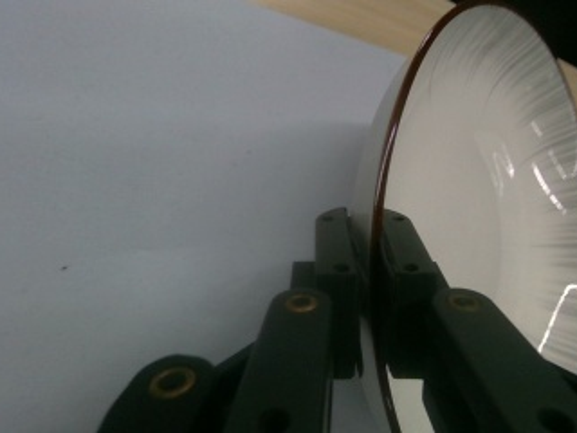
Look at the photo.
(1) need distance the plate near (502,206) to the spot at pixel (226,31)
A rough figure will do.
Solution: 6 in
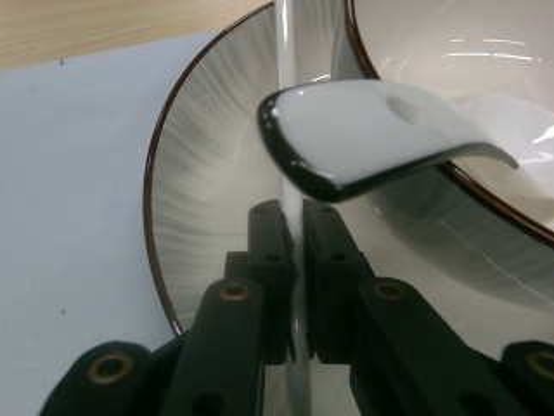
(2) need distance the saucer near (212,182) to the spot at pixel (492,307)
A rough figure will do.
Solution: 4 in
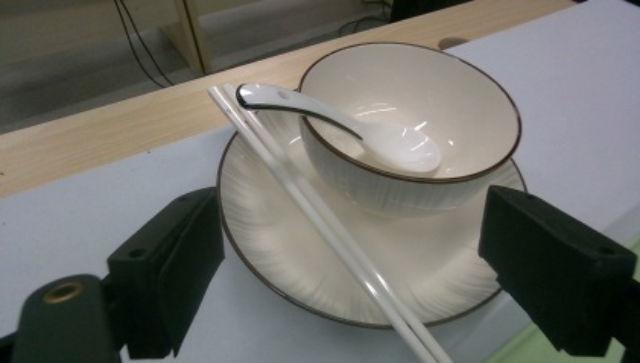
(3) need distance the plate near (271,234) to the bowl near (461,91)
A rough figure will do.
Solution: 6 in
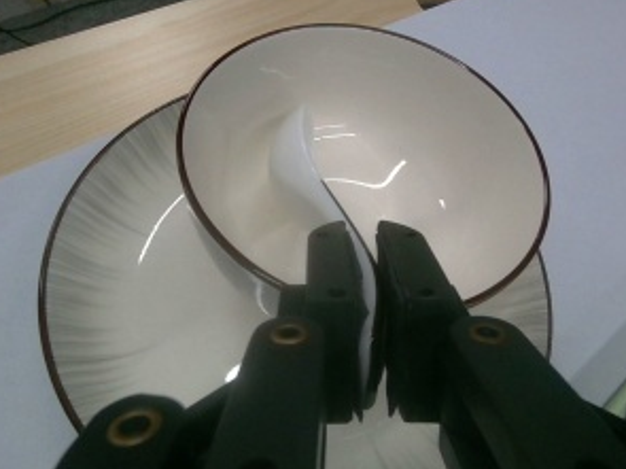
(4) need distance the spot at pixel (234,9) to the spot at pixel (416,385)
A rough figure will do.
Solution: 12 in
